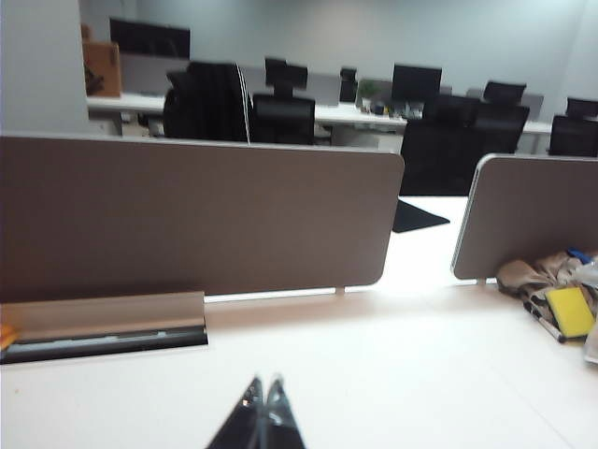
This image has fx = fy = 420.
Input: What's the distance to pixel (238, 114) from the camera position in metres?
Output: 2.84 m.
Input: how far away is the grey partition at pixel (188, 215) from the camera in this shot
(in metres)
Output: 0.81 m.
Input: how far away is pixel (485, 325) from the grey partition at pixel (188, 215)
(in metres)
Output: 0.68 m.
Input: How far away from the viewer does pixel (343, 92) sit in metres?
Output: 5.12 m.
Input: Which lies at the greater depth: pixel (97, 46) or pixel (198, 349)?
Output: Pixel (97, 46).
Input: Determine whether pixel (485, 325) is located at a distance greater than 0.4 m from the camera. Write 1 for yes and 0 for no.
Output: 1
